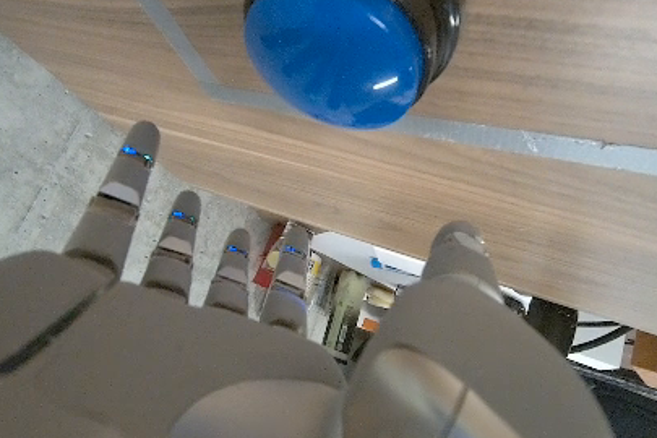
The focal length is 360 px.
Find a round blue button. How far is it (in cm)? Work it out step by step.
Location: (331, 42)
Edge pixels: (252, 5), (417, 88)
Apparent size = √((417 - 252)² + (88 - 5)²) = 185 px
Actual size ≈ 6.5 cm
Depth = focal length · actual size / apparent size = 360 · 6.5 / 185 = 12.6 cm
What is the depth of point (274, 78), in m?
0.15
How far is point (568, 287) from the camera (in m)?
0.32
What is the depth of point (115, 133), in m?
0.45
